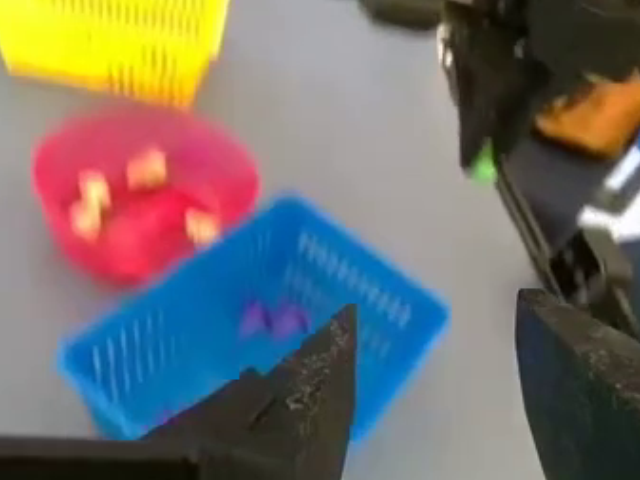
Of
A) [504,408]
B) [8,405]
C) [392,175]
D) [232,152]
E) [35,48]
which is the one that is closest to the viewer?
[8,405]

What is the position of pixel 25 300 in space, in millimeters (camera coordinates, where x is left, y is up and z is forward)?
(150, -31, 327)

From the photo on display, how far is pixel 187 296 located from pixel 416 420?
14.2 centimetres

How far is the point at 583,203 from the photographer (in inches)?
44.74

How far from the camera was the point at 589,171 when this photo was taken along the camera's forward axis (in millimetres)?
1199

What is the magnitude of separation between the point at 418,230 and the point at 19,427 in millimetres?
280

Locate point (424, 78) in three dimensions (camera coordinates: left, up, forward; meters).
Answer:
(-0.108, 0.165, 0.616)

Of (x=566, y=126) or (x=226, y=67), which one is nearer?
(x=226, y=67)

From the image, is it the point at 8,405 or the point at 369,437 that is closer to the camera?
the point at 8,405

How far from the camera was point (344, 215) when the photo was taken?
0.441 m

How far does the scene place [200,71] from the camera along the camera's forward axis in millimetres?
444

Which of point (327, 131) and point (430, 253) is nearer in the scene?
point (430, 253)

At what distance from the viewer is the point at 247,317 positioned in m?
0.349

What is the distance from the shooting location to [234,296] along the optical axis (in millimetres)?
346

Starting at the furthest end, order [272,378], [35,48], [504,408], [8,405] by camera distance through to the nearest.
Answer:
[35,48] > [504,408] > [8,405] > [272,378]

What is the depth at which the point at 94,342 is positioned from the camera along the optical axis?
0.850ft

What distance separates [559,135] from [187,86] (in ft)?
3.146

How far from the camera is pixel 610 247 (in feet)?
1.314

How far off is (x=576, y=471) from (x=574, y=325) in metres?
0.019

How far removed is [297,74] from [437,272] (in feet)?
0.768

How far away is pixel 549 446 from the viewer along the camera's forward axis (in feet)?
0.282

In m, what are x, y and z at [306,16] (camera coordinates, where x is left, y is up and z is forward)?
(0.013, 0.234, 0.632)

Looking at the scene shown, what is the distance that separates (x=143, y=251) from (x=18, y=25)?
190 mm
